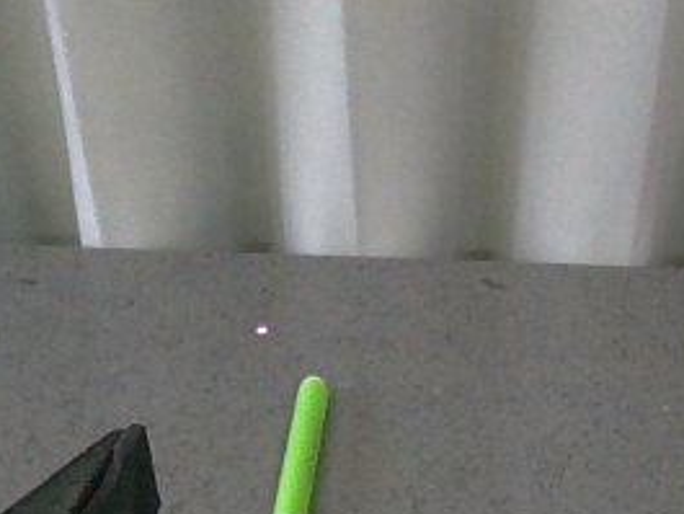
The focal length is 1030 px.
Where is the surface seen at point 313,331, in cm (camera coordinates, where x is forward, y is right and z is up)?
(60.0, -1.5, -4.3)

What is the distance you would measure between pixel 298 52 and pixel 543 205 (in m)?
0.180

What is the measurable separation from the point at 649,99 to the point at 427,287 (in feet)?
0.574

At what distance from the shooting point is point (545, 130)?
0.614 meters

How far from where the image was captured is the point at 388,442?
0.517 m

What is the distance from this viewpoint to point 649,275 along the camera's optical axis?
2.108 feet

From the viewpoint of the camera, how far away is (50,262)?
671mm

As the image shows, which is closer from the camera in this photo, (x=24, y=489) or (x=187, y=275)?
(x=24, y=489)

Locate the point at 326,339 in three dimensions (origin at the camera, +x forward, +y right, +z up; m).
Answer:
(0.592, -0.007, -0.047)

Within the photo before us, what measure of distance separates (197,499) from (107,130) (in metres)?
0.250

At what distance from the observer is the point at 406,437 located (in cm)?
51.8

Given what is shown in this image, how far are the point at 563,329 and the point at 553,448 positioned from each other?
10.5 cm

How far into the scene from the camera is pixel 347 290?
2.089 feet

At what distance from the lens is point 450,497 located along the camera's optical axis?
1.580 feet

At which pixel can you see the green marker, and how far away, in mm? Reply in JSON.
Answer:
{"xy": [295, 489], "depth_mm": 477}

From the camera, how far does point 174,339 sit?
0.597 meters

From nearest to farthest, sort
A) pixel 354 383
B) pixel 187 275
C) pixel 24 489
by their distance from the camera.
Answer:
pixel 24 489 < pixel 354 383 < pixel 187 275
